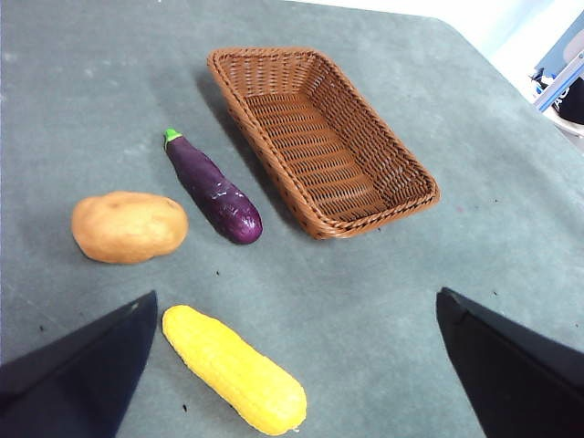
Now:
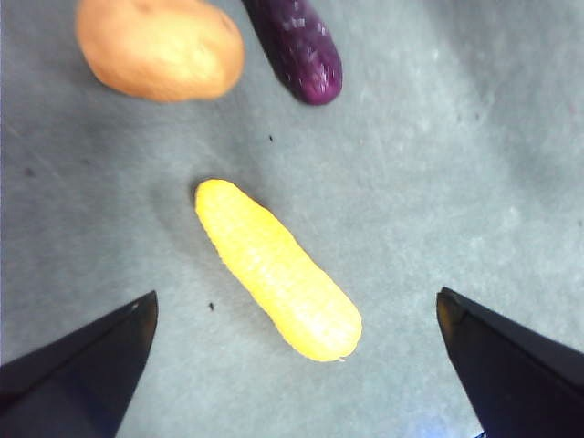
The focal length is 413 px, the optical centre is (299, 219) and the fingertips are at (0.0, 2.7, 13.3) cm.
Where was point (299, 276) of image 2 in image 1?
[245, 362]
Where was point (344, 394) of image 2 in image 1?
out of view
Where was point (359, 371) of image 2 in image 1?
out of view
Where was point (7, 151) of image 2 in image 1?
[26, 315]
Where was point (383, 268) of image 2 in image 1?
[326, 355]
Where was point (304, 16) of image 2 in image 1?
[225, 190]
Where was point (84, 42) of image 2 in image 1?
[76, 234]
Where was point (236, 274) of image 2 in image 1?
[199, 373]
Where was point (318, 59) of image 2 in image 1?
[239, 213]
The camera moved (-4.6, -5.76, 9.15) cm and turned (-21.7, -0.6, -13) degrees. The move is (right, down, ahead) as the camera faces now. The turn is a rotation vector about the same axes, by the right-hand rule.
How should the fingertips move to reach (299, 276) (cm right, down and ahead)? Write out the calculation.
In image 1: (245, 362)
Lens distortion: small
With the camera's turn undone = (245, 362) rotated by (21.7, 0.6, 13) degrees = (240, 187)
Parallax in y = 187 - 276 = -89 px
Pixels from centre = 187 - 219 = -32 px
Depth = (focal length × move down - pixels from centre × move ahead) / parallax = (413 × (-5.76) - (-32) × 9.15) / (-89) = (-2378.88 - (-292.8)) / (-89) = -2086.08 / (-89) = 23.4 cm
Right of the camera = (x - centre x) × depth / focal length = (299 - 299) × 23.4 / 413 = 0.0 cm
Down from the camera = (y - centre y) × depth / focal length = (276 - 219) × 23.4 / 413 = 3.2 cm
Offset = (right, down, depth) - fingertips = (0.0, 3.2, 23.4) - (0.0, 2.7, 13.3) = (0.0, 0.5, 10.1) cm
Would closing now pinch that exact spot? no
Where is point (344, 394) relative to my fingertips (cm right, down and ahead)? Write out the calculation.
In image 1: out of view, so can't triangulate
Estimated depth ≈ 27.5 cm
Right of the camera = (x - centre x) × depth / focal length = (344 - 299) × 27.5 / 413 = 3.0 cm
Down from the camera = (y - centre y) × depth / focal length = (394 - 219) × 27.5 / 413 = 11.7 cm
Offset = (right, down, depth) - fingertips = (3.0, 11.7, 27.5) - (0.0, 2.7, 13.3) = (3.0, 9.0, 14.2) cm
Would closing now pinch that exact spot? no
